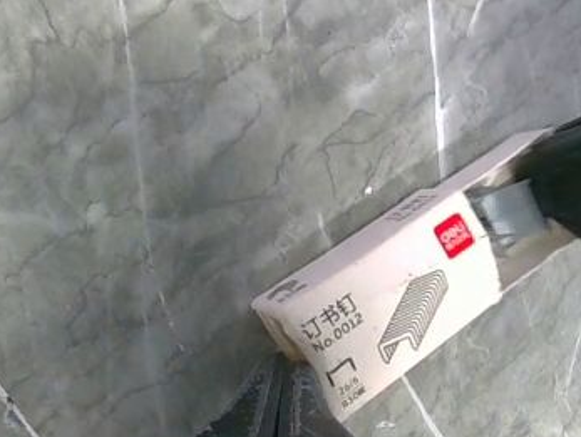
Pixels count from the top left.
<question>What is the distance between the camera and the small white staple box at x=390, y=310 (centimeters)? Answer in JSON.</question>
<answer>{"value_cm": 14.3}</answer>
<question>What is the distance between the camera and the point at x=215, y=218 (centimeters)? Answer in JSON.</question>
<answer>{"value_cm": 14.2}</answer>
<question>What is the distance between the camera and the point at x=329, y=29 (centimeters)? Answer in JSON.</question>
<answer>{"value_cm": 15.3}</answer>
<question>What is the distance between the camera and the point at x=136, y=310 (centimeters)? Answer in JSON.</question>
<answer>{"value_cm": 13.5}</answer>
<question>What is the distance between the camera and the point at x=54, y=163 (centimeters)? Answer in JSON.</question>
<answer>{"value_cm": 12.6}</answer>
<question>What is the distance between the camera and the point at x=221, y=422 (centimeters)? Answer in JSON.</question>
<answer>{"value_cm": 10.0}</answer>
